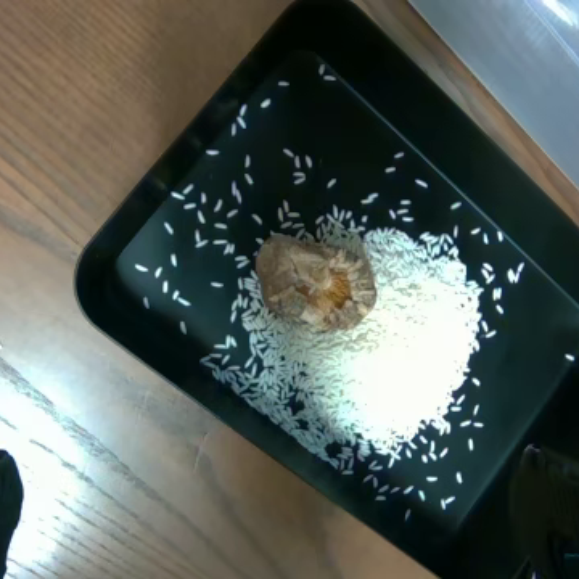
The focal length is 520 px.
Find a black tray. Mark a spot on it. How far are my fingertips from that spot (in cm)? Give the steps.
Where the fingertips would meet: pixel (262, 474), depth ~ 9.5 cm
Black tray: pixel (351, 118), depth ~ 28.2 cm
Forward = object depth - fingertip depth = 28.2 - 9.5 = 18.7 cm
Right of the fingertips ~ 4.6 cm
Down from the fingertips ~ -12.7 cm
Straight-line distance = sqrt(forward**2 + right**2 + down**2) = sqrt(18.7**2 + 4.6**2 + (-12.7)**2) = 23.1 cm
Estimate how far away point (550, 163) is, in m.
0.313
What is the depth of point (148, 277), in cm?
26.2
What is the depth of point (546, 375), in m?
0.318
